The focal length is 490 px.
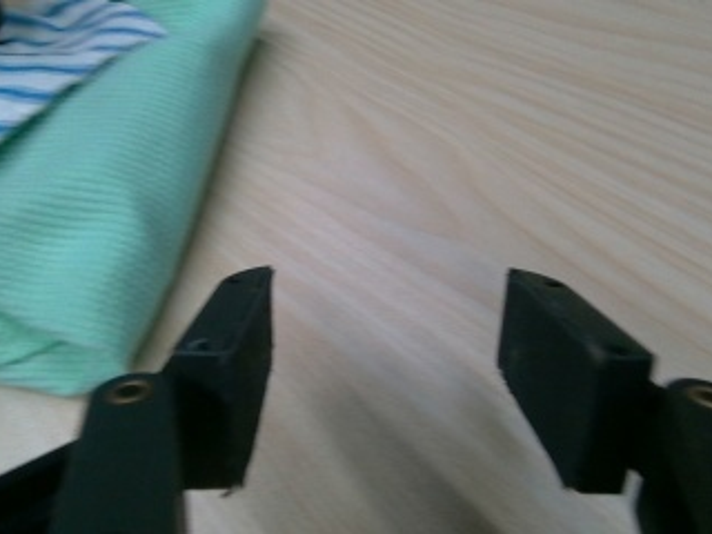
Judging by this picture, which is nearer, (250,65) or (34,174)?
(34,174)

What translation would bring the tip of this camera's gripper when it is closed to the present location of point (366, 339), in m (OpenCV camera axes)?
(-0.002, 0.013, 0.017)

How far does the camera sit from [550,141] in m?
0.160

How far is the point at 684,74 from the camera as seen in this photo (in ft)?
0.562

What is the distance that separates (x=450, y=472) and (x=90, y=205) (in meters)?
0.114

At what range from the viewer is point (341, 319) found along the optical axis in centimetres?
13.3

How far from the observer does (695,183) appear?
0.148 meters

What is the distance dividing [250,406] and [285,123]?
12.1cm

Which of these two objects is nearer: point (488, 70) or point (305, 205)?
point (305, 205)

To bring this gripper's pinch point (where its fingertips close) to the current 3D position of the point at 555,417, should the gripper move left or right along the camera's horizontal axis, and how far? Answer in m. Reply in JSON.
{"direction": "right", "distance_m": 0.027}

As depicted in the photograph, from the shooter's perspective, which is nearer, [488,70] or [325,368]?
[325,368]

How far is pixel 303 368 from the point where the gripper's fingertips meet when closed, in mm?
31

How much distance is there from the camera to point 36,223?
0.125 m

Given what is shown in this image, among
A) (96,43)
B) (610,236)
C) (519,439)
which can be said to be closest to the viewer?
(519,439)

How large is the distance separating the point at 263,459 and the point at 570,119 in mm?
144

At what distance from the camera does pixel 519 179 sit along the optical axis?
0.503ft

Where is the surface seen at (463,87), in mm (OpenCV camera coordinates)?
(39, -65, 176)

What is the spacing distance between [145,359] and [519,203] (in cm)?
11.6

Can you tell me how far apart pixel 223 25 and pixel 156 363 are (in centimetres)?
12.0

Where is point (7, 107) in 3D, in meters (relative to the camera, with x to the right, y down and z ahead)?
(-0.102, -0.047, 0.138)

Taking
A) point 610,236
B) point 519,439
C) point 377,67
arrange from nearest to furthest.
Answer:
point 519,439, point 610,236, point 377,67

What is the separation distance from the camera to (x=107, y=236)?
0.125 metres

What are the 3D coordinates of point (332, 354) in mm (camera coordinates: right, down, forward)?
(-6, 23, 128)

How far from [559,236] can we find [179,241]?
0.366 feet

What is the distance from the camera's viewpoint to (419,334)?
129 mm

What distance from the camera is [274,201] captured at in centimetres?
15.6

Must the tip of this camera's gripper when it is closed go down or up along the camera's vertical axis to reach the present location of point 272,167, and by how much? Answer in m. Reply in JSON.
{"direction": "up", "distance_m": 0.040}
